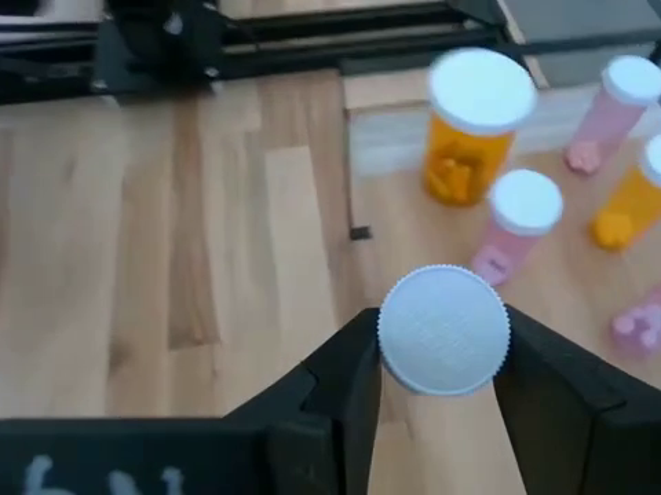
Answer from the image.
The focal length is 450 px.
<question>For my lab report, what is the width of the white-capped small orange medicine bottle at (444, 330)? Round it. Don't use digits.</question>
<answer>Three centimetres</answer>
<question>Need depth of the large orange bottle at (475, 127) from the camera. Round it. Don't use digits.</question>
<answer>Eighteen centimetres</answer>
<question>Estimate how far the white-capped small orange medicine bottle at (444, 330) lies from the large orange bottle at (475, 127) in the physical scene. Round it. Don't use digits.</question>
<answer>Twelve centimetres</answer>
